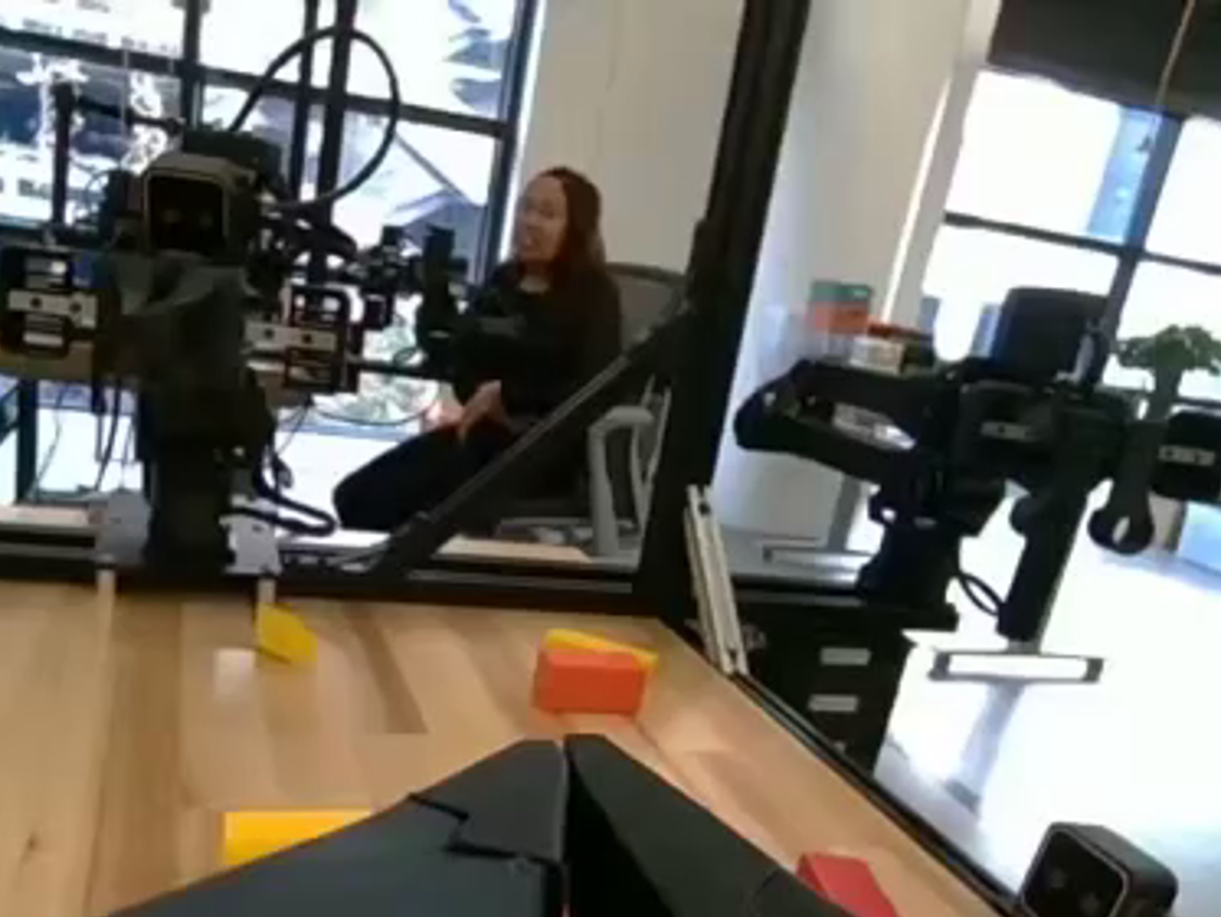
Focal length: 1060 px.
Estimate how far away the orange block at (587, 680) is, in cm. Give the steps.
Real size: about 6.9 cm
Opposite edges: (535, 678), (646, 683)
Size in pixels = sqrt((646 - 535)^2 + (683 - 678)^2) = 111 px
Depth = focal length * real size / size in pixels = 1060 * 6.9 / 111 = 65.9 cm
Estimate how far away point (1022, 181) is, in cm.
467.2
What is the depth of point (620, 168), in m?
4.112
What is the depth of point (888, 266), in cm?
397.1
